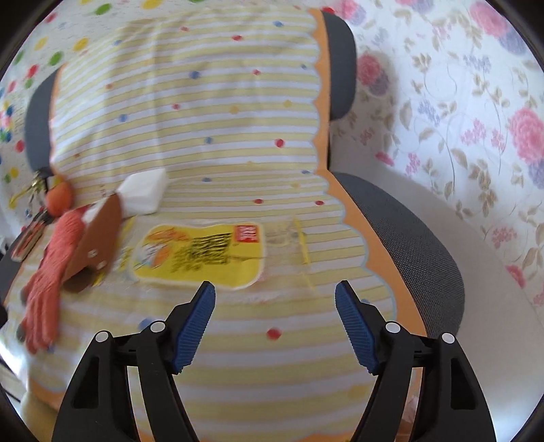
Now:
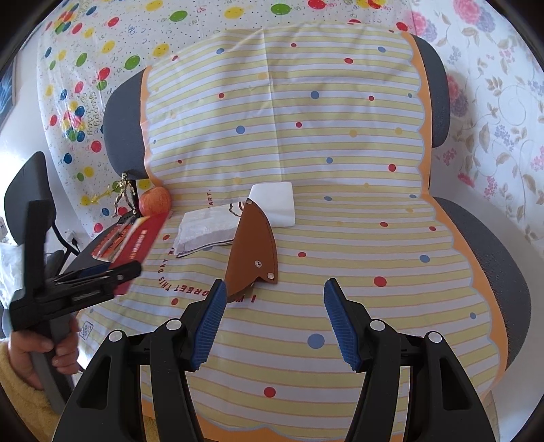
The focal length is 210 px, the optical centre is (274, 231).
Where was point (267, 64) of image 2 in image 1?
[154, 50]
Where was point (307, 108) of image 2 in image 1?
[185, 89]
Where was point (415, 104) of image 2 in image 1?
[310, 75]
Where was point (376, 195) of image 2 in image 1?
[260, 173]
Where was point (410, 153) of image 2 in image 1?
[301, 126]
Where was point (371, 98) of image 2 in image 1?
[256, 72]
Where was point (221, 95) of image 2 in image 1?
[110, 86]
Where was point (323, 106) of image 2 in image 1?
[203, 85]
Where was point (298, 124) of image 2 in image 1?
[176, 106]
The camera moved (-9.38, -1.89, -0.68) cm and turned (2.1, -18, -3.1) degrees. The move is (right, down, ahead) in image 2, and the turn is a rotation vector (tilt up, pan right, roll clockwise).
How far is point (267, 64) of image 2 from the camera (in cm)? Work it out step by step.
Match in image 1: (154, 50)
Lens distortion: too large to triangulate
Estimated depth ≈ 26.4 cm
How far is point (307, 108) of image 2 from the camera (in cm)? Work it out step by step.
Match in image 1: (185, 89)
Lens distortion: too large to triangulate
Estimated depth ≈ 29.7 cm
